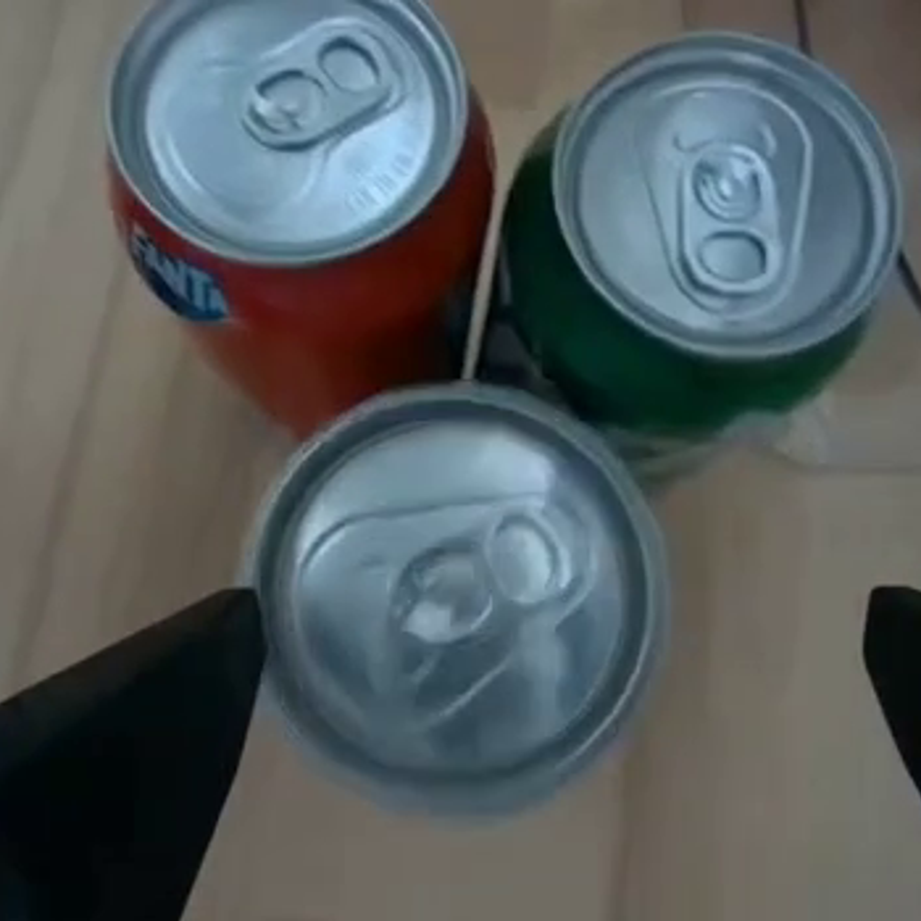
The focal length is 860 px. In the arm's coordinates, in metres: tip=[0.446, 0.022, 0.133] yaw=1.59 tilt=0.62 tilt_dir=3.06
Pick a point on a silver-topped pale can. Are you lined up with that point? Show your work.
Silver-topped pale can: pixel (459, 593)
Where the gripper would land, going straight down: (548, 635)
Error right in the picture ≈ -0.012 m
Error up in the picture ≈ 0.006 m
Picture right, in the arm's axes = (cos(yaw), sin(yaw)) = (cos(1.59), sin(1.59)) = (-0.019, 1.000)
Picture up, in the arm's axes = (-sin(yaw), cos(yaw)) = (-1.000, -0.019)
Move = error right × picture right + error up × picture up = -0.012 × (-0.019, 1.000) + 0.006 × (-1.000, -0.019) = (-0.006, -0.012) m
Goal = tip + move = (0.446, 0.022) + (-0.006, -0.012) = (0.440, 0.010) m
Distance to move = √((-0.006)² + (-0.012)²) = 0.013 m
Lined up (within 0.02 m)? 0.013 < 0.02, so yes
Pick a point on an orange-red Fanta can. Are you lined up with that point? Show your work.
Orange-red Fanta can: pixel (298, 196)
Where the gripper would land, going straight down: (548, 635)
Error right in the picture ≈ -0.036 m
Error up in the picture ≈ 0.063 m
Picture right, in the arm's axes = (cos(yaw), sin(yaw)) = (cos(1.59), sin(1.59)) = (-0.019, 1.000)
Picture up, in the arm's axes = (-sin(yaw), cos(yaw)) = (-1.000, -0.019)
Move = error right × picture right + error up × picture up = -0.036 × (-0.019, 1.000) + 0.063 × (-1.000, -0.019) = (-0.062, -0.037) m
Goal = tip + move = (0.446, 0.022) + (-0.062, -0.037) = (0.384, -0.015) m
Distance to move = √((-0.062)² + (-0.037)²) = 0.072 m
Lined up (within 0.02 m)? 0.072 ≥ 0.02, so no
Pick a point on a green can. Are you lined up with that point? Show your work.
Green can: pixel (722, 238)
Where the gripper would land, going straight down: (548, 635)
Error right in the picture ≈ 0.026 m
Error up in the picture ≈ 0.058 m
Picture right, in the arm's axes = (cos(yaw), sin(yaw)) = (cos(1.59), sin(1.59)) = (-0.019, 1.000)
Picture up, in the arm's axes = (-sin(yaw), cos(yaw)) = (-1.000, -0.019)
Move = error right × picture right + error up × picture up = 0.026 × (-0.019, 1.000) + 0.058 × (-1.000, -0.019) = (-0.058, 0.025) m
Goal = tip + move = (0.446, 0.022) + (-0.058, 0.025) = (0.388, 0.047) m
Distance to move = √((-0.058)² + 0.025²) = 0.063 m
Lined up (within 0.02 m)? 0.063 ≥ 0.02, so no
